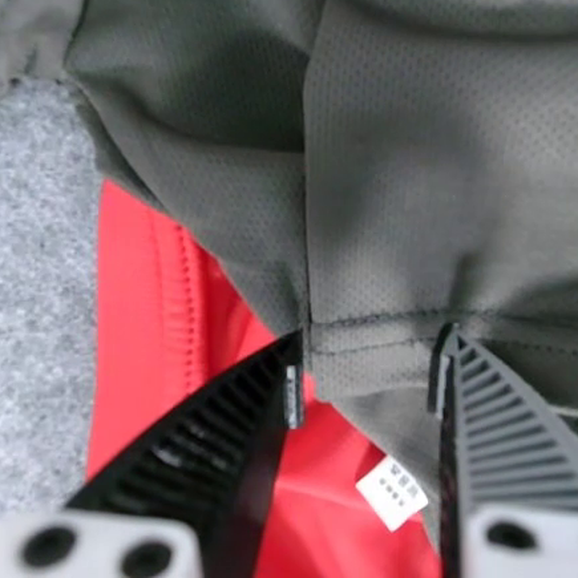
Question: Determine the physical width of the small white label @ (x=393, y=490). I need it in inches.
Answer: 0.5 in

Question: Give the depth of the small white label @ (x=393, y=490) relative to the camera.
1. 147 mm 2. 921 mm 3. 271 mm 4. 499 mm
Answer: 1

